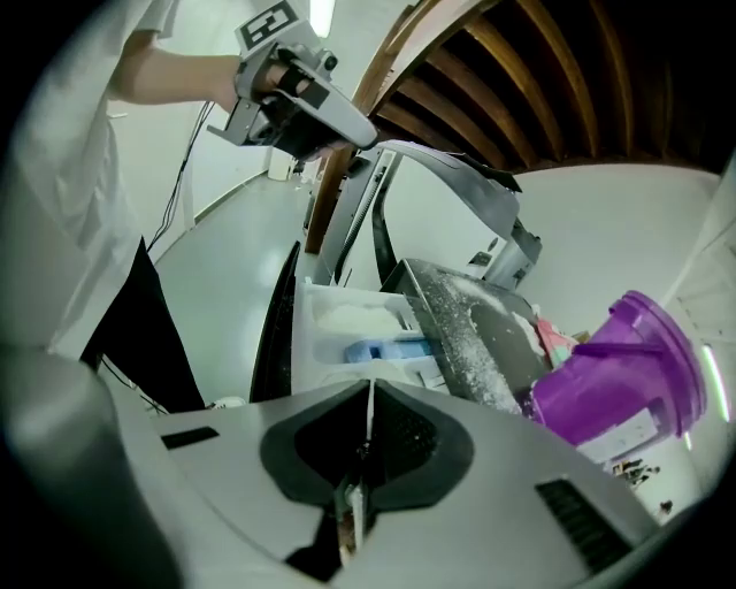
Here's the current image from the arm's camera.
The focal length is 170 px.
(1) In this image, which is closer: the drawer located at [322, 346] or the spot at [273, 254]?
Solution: drawer located at [322, 346]
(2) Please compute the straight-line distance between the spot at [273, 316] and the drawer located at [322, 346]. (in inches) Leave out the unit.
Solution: 2.3
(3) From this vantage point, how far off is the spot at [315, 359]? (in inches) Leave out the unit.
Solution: 5.9
